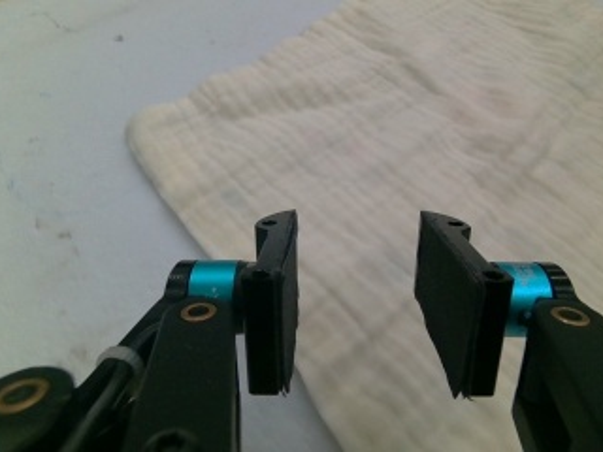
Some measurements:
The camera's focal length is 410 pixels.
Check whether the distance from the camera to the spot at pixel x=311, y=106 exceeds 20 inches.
no
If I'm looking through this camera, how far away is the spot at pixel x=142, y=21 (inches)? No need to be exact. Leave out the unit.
11
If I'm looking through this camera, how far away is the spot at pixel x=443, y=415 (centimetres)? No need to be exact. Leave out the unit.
13
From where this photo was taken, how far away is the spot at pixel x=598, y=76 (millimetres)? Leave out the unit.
224
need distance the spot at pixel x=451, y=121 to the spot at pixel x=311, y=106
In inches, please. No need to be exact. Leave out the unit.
3
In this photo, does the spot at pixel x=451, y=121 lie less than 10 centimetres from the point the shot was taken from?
no
